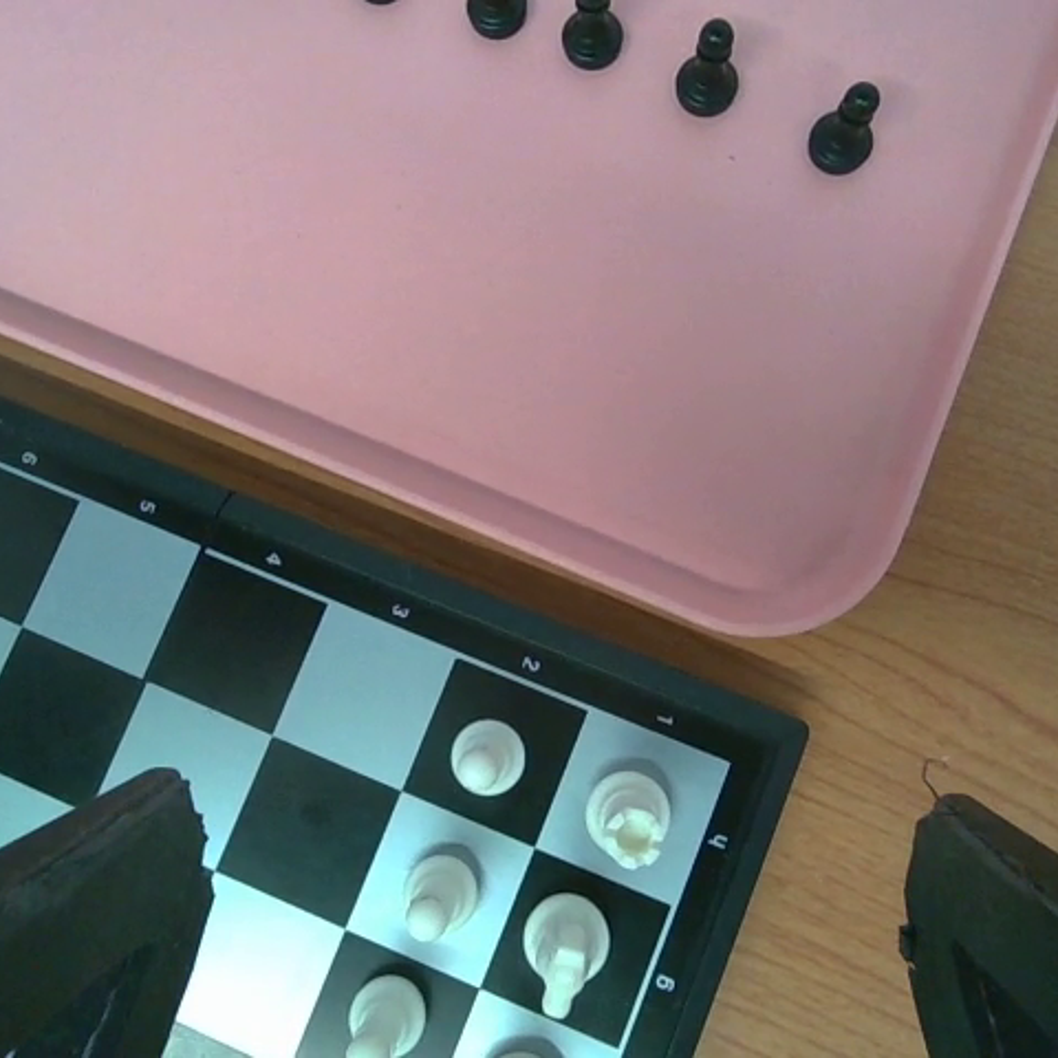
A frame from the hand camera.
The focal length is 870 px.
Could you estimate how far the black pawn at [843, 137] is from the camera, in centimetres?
Close to 21.0 cm.
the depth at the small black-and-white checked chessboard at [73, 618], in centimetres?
The small black-and-white checked chessboard at [73, 618] sits about 19.7 cm away.
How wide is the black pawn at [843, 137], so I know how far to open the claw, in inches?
It's about 0.5 in across.
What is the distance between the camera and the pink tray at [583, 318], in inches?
The depth is 8.5 in.
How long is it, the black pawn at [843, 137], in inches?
I'd put the black pawn at [843, 137] at 0.8 in.
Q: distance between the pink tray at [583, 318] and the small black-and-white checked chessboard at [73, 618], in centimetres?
Around 13.9 cm.
